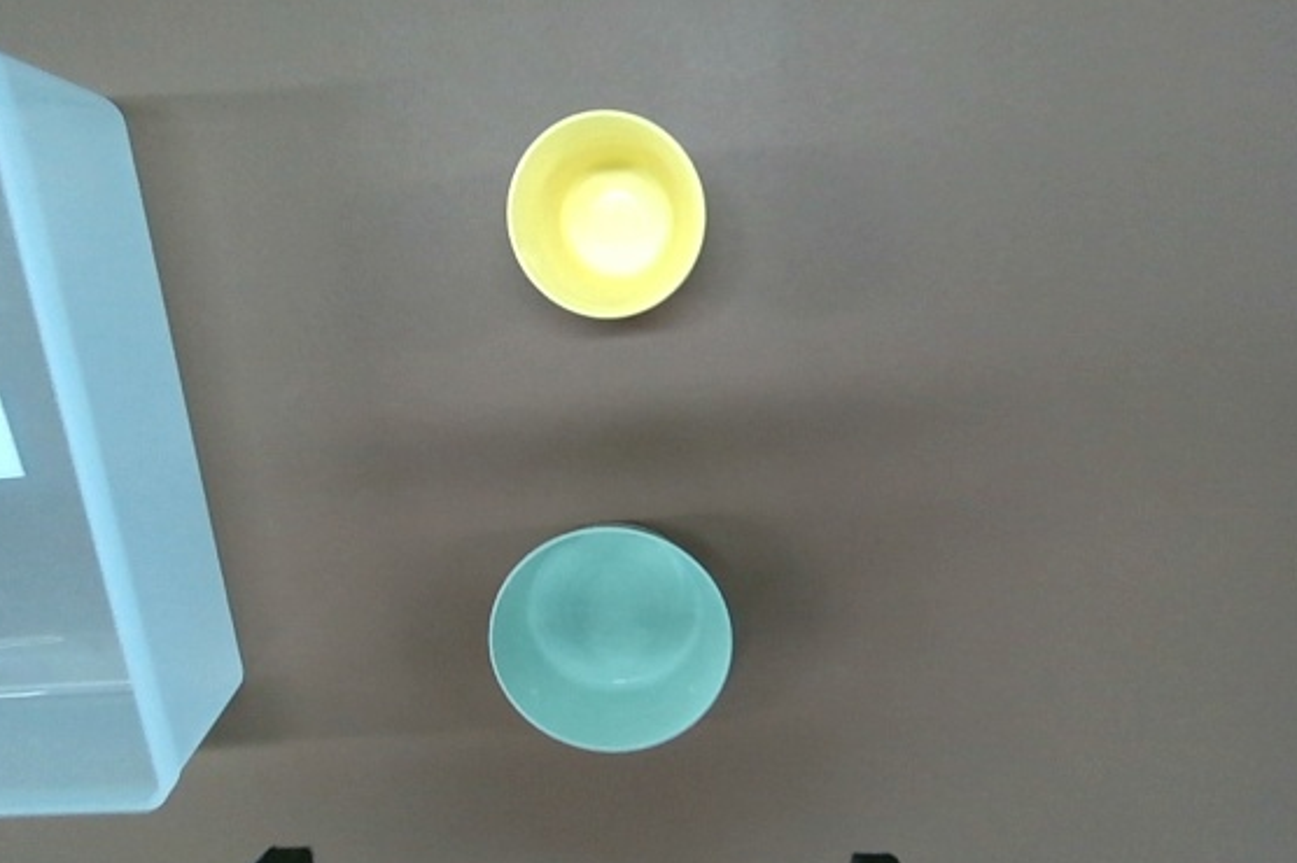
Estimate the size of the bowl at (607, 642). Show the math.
Physical size ≈ 12.3 cm
Opposite edges: (491, 639), (731, 639)
Apparent size = 731 - 491 = 240 px
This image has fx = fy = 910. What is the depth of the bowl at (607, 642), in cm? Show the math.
Distance = focal length * physical size / apparent size = 910 * 12.3 / 240 = 46.6 cm
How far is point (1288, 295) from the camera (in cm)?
43.1
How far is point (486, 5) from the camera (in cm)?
39.8
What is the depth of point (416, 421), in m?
0.456
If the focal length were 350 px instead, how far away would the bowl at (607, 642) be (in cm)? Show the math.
Distance = focal length * physical size / apparent size = 350 * 12.3 / 240 = 17.9 cm
